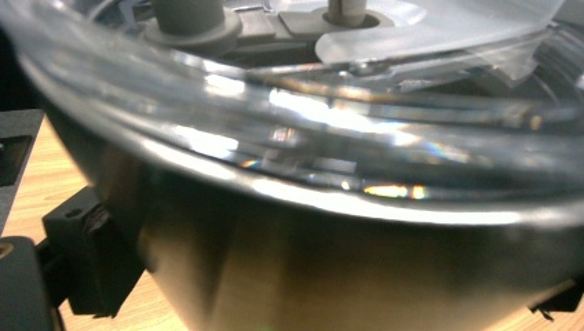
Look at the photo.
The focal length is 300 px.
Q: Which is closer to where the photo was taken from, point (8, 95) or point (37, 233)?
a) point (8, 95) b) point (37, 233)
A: b)
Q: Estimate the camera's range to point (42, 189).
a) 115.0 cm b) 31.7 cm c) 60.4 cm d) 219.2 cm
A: b)
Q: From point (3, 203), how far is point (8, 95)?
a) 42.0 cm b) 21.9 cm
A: a)
